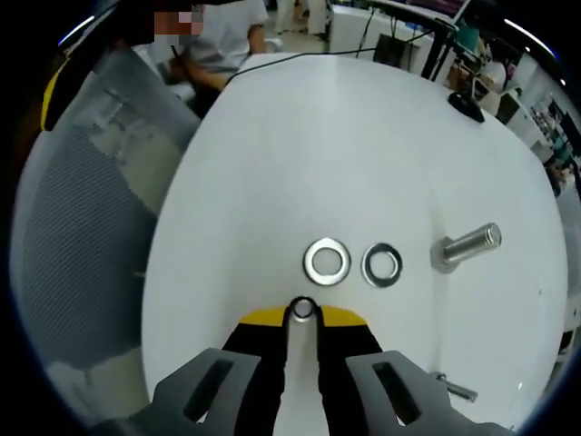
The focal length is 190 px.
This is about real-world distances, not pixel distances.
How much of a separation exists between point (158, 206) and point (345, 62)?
15.59 inches

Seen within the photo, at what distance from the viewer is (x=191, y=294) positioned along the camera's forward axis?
0.428 feet

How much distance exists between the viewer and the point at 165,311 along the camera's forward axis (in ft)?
0.408

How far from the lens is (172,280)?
0.442ft

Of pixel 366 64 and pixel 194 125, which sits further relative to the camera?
pixel 366 64

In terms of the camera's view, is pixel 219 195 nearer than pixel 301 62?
Yes

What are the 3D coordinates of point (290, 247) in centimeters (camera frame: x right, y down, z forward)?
(-0.5, 1.9, 14.4)

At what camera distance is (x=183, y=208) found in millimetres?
159

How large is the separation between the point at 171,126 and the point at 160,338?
0.754 ft

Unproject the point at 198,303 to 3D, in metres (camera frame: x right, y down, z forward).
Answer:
(-0.078, 0.064, 0.128)

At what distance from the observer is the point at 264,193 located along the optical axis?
6.35 inches

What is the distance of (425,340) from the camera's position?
111mm

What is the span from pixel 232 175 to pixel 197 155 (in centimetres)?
5.8

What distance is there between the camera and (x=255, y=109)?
0.207 meters

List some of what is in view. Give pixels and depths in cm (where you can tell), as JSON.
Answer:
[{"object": "white table", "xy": [273, 136], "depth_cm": 18.6}, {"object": "small washer", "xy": [301, 312], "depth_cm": 12.6}, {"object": "upright large bolt", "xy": [467, 248]}]

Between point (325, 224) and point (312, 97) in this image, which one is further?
point (312, 97)

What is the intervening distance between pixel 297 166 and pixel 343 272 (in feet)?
0.329

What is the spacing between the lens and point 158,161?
175 mm
